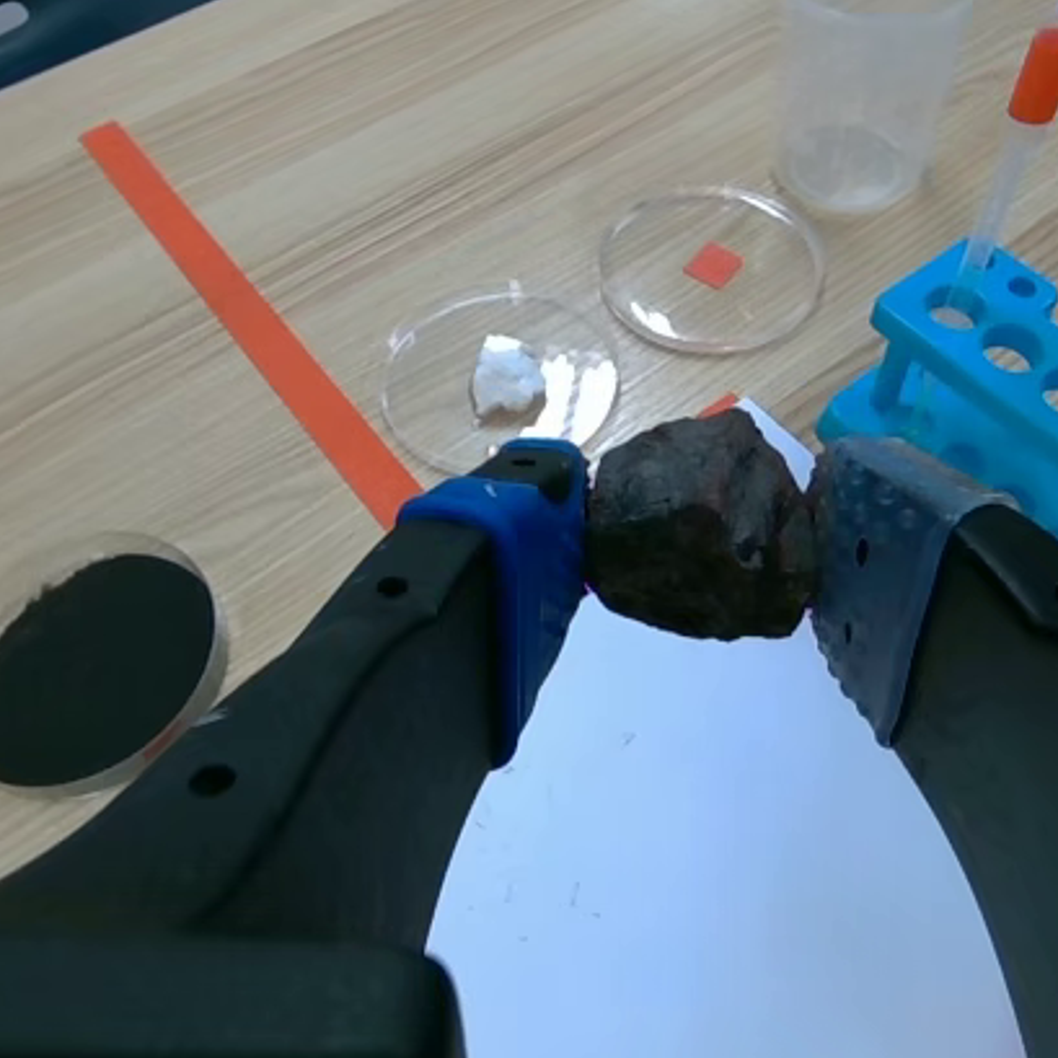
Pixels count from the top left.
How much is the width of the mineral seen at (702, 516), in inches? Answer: 1.2 in.
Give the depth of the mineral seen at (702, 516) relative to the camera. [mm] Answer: 129 mm.
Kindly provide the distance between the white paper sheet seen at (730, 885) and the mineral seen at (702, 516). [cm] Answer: 19.5 cm.
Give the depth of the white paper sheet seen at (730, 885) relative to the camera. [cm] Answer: 28.8 cm.
